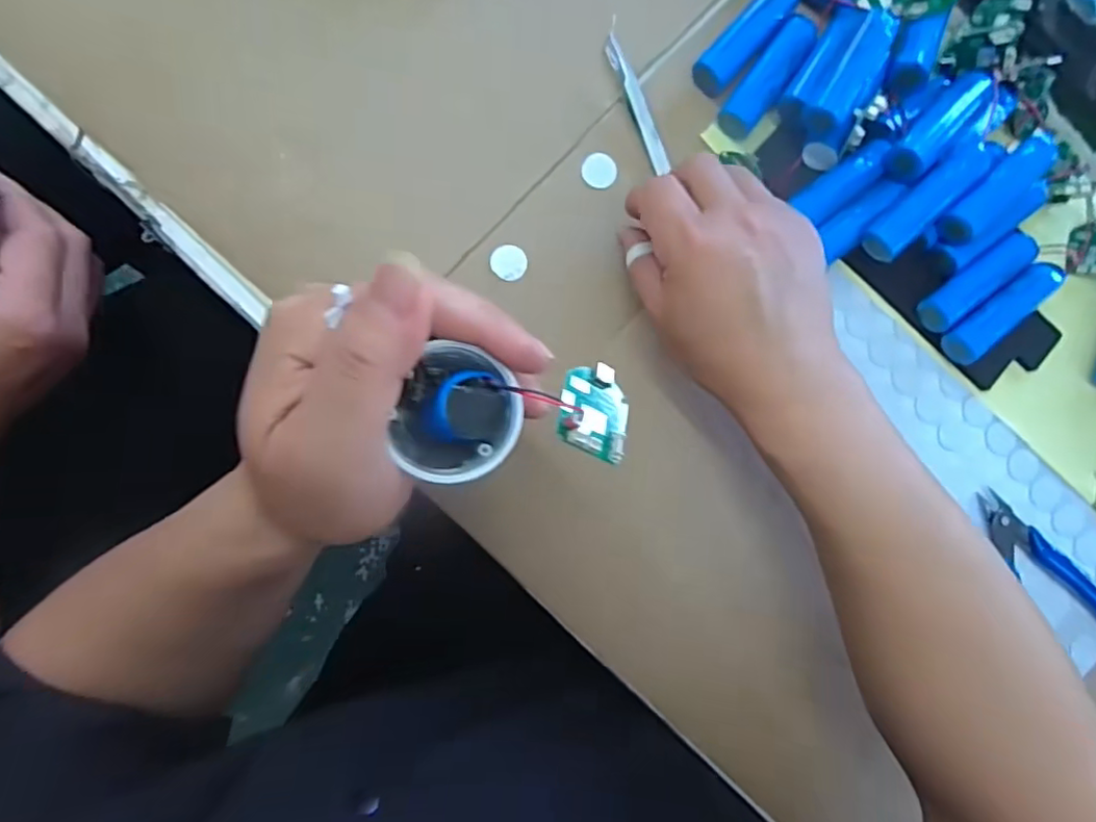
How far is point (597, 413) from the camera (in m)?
0.233
